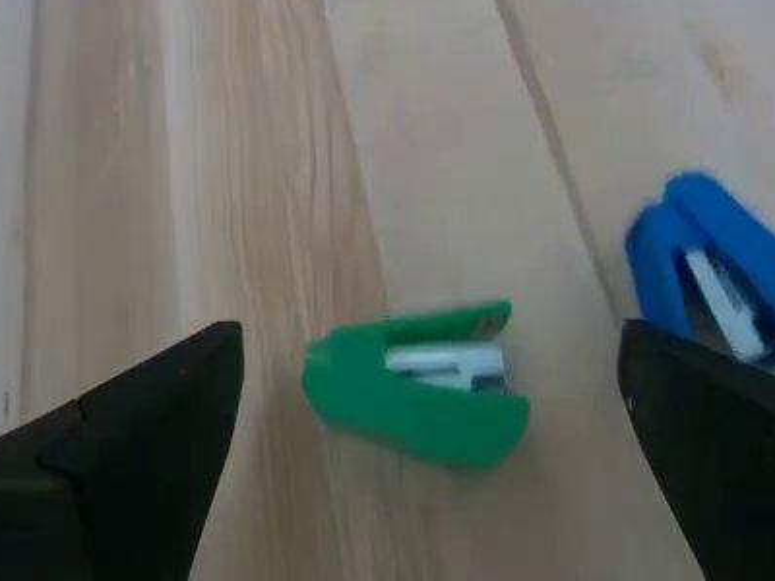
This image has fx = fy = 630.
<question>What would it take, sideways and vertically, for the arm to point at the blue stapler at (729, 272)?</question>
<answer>Jog 5.4 cm right and 1.1 cm up.</answer>
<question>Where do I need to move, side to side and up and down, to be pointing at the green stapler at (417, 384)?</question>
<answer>0.3 cm left and 0.5 cm down should do it.</answer>
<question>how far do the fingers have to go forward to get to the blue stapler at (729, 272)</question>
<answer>The blue stapler at (729, 272) is 0.9 cm ahead.</answer>
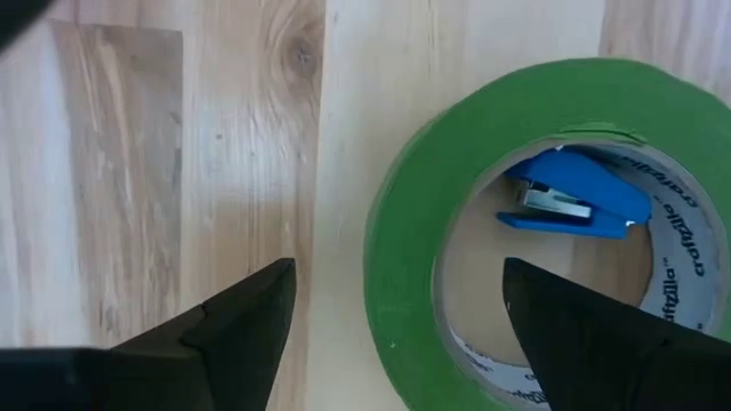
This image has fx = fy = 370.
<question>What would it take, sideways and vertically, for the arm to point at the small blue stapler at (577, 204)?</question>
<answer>Jog 4.9 cm right and 2.1 cm up.</answer>
